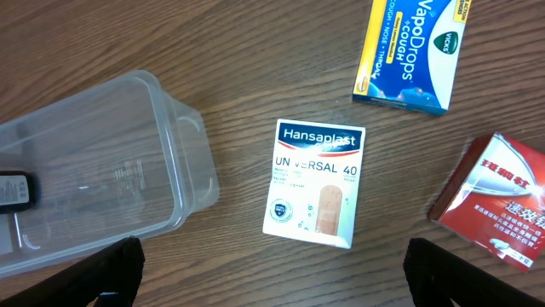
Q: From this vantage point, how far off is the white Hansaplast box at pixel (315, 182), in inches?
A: 9.7 in
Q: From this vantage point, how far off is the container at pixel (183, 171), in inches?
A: 8.5 in
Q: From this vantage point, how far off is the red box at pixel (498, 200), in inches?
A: 8.5 in
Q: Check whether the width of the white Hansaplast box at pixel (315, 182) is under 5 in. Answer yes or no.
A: yes
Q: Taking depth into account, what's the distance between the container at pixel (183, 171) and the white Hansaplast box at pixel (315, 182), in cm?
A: 11.3 cm
